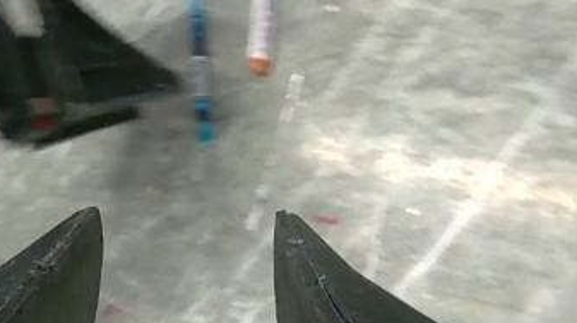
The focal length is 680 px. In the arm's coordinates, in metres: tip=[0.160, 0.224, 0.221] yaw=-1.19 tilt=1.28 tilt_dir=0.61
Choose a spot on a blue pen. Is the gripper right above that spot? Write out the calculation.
Blue pen: pixel (197, 5)
Spot straight below the gripper: (491, 305)
Offset right in the image ≈ -0.173 m
Offset up in the image ≈ 0.218 m
Image right, in the arm's axes = (cos(yaw), sin(yaw)) = (cos(-1.19), sin(-1.19)) = (0.372, -0.928)
Image up, in the arm's axes = (-sin(yaw), cos(yaw)) = (0.928, 0.372)
Move = offset right * image right + offset up * image up = -0.173 * (0.372, -0.928) + 0.218 * (0.928, 0.372) = (0.138, 0.242) m
Target = tip + move = (0.160, 0.224) + (0.138, 0.242) = (0.298, 0.466) m
Length of the move = sqrt(0.138^2 + 0.242^2) = 0.279 m
Lined up (within 0.02 m)? 0.279 >= 0.02, so no
